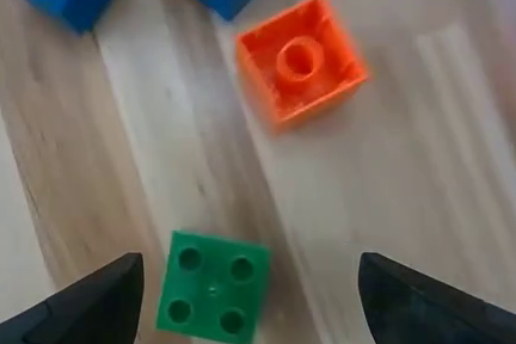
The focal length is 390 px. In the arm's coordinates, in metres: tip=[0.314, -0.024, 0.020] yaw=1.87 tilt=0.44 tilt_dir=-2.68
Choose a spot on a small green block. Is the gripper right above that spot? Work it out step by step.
Small green block: pixel (212, 289)
Spot straight below the gripper: (255, 269)
Gap right in the image ≈ -0.014 m
Gap up in the image ≈ -0.006 m
Image right, in the arm's axes = (cos(yaw), sin(yaw)) = (cos(1.87), sin(1.87)) = (-0.295, 0.956)
Image up, in the arm's axes = (-sin(yaw), cos(yaw)) = (-0.956, -0.295)
Move = gap right · image right + gap up · image up = -0.014 · (-0.295, 0.956) + (-0.006) · (-0.956, -0.295) = (0.010, -0.012) m
Target = tip + move = (0.314, -0.024) + (0.010, -0.012) = (0.324, -0.036) m
Length of the move = √(0.010² + (-0.012)²) = 0.016 m
Lined up (within 0.02 m)? 0.016 < 0.02, so yes
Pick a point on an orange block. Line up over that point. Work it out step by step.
Orange block: pixel (300, 60)
Spot straight below the gripper: (255, 269)
Gap right in the image ≈ 0.016 m
Gap up in the image ≈ 0.068 m
Image right, in the arm's axes = (cos(yaw), sin(yaw)) = (cos(1.87), sin(1.87)) = (-0.295, 0.956)
Image up, in the arm's axes = (-sin(yaw), cos(yaw)) = (-0.956, -0.295)
Move = gap right · image right + gap up · image up = 0.016 · (-0.295, 0.956) + 0.068 · (-0.956, -0.295) = (-0.070, -0.005) m
Target = tip + move = (0.314, -0.024) + (-0.070, -0.005) = (0.244, -0.029) m
Length of the move = √((-0.070)² + (-0.005)²) = 0.070 m
Lined up already (within 0.02 m)? 0.070 ≥ 0.02, so no
